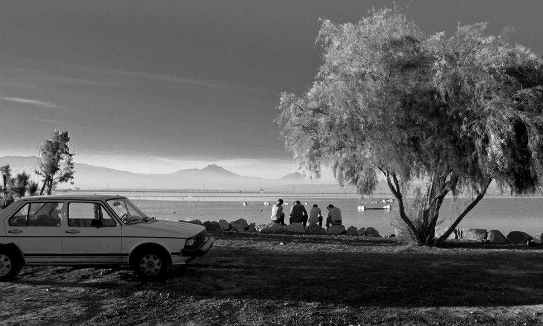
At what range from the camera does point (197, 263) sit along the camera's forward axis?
1122cm

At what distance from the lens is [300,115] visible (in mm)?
15078

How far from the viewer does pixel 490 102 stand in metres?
12.1

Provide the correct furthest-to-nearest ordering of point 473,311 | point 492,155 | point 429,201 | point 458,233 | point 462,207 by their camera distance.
point 462,207 → point 458,233 → point 429,201 → point 492,155 → point 473,311

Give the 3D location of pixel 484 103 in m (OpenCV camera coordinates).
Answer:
(5.99, -1.67, 12.31)

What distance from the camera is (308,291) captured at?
27.8 ft

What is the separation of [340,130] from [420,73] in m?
3.06

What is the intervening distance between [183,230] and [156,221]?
3.64 ft

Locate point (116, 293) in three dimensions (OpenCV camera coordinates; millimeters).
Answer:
(-2933, 2463, 8258)

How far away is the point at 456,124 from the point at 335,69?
407 cm

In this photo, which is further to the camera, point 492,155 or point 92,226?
point 492,155

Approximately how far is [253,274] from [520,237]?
12795mm

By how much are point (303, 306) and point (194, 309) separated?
1.84 m

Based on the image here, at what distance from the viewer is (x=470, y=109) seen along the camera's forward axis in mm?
12609

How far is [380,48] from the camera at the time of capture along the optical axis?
13266 mm

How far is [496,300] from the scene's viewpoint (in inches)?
319

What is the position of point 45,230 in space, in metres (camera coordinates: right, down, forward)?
(-4.77, 1.42, 9.23)

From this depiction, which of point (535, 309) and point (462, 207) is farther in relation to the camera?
point (462, 207)

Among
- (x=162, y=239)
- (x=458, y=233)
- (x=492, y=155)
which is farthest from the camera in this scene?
(x=458, y=233)

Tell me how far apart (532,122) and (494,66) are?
1.84 metres

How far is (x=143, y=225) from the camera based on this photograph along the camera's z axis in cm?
930

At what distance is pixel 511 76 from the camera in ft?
42.0

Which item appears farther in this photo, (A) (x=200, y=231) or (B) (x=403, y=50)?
(B) (x=403, y=50)
